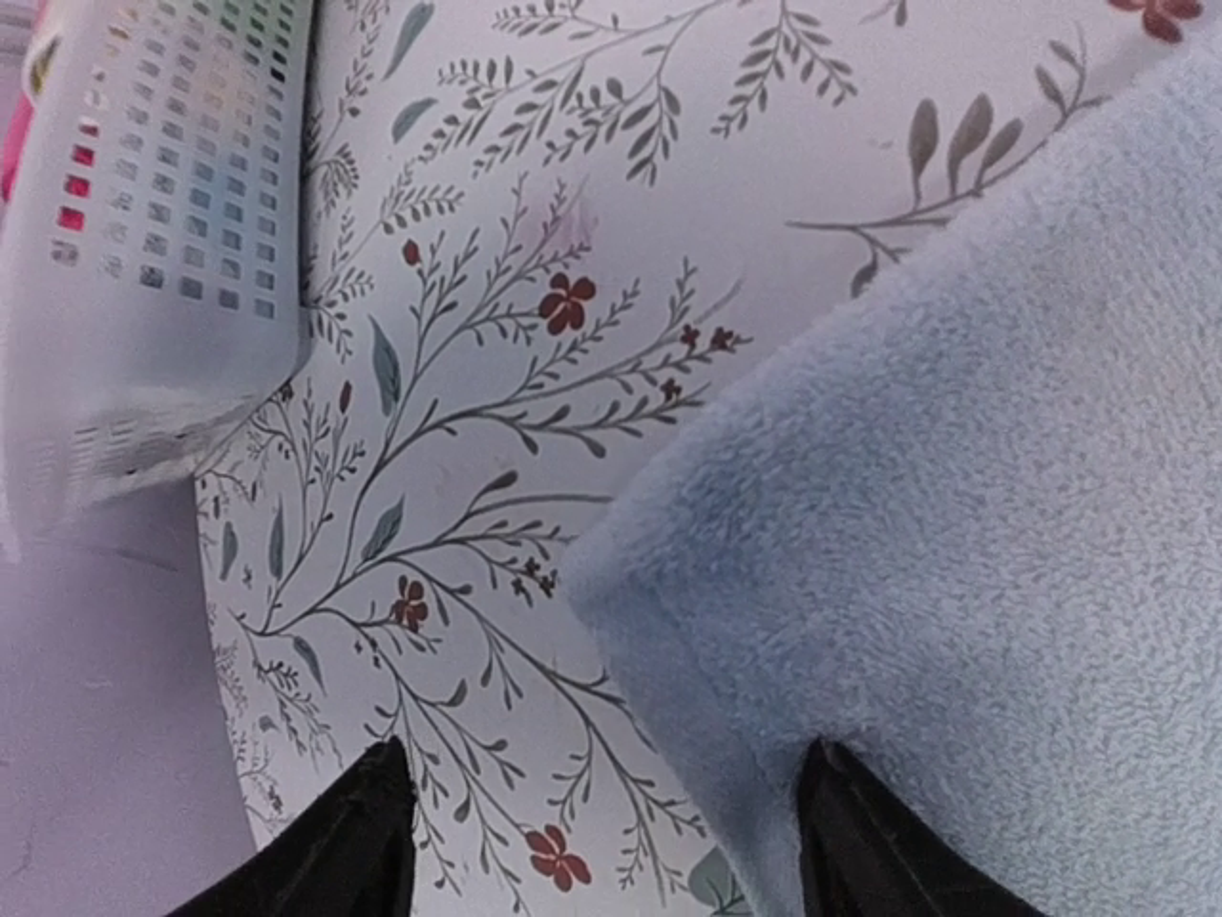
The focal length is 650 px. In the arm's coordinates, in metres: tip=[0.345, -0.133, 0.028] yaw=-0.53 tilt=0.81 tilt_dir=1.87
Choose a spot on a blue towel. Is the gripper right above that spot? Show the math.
Blue towel: at (930, 545)
Spot straight below the gripper: (672, 743)
Gap right in the image ≈ 0.044 m
Gap up in the image ≈ 0.037 m
Image right, in the arm's axes = (cos(yaw), sin(yaw)) = (cos(-0.53), sin(-0.53)) = (0.863, -0.506)
Image up, in the arm's axes = (-sin(yaw), cos(yaw)) = (0.506, 0.863)
Move = gap right × image right + gap up × image up = 0.044 × (0.863, -0.506) + 0.037 × (0.506, 0.863) = (0.057, 0.010) m
Target = tip + move = (0.345, -0.133) + (0.057, 0.010) = (0.402, -0.123) m
Length of the move = √(0.057² + 0.010²) = 0.058 m
Lined up (within 0.02 m)? 0.058 ≥ 0.02, so no
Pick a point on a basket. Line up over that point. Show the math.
Basket: at (149, 297)
Spot straight below the gripper: (672, 743)
Gap right in the image ≈ -0.126 m
Gap up in the image ≈ 0.098 m
Image right, in the arm's axes = (cos(yaw), sin(yaw)) = (cos(-0.53), sin(-0.53)) = (0.863, -0.506)
Image up, in the arm's axes = (-sin(yaw), cos(yaw)) = (0.506, 0.863)
Move = gap right × image right + gap up × image up = -0.126 × (0.863, -0.506) + 0.098 × (0.506, 0.863) = (-0.059, 0.148) m
Target = tip + move = (0.345, -0.133) + (-0.059, 0.148) = (0.286, 0.015) m
Length of the move = √((-0.059)² + 0.148²) = 0.159 m
Lined up to begin with (within 0.02 m)? 0.159 ≥ 0.02, so no
